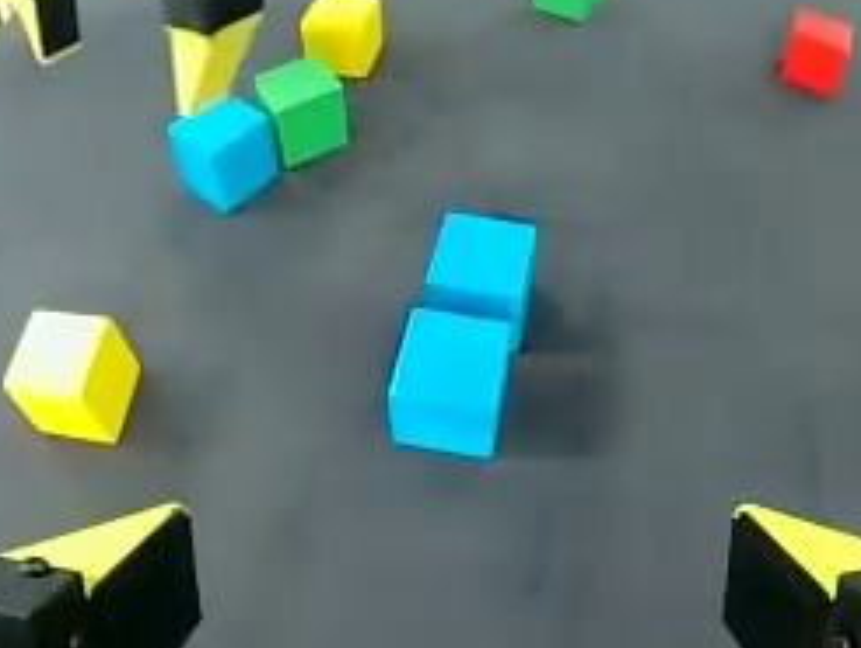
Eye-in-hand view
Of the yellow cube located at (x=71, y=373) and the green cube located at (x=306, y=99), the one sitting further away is the green cube.
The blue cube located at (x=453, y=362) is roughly 3.0 centimetres across.
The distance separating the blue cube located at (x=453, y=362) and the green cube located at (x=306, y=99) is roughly 13.4 centimetres.
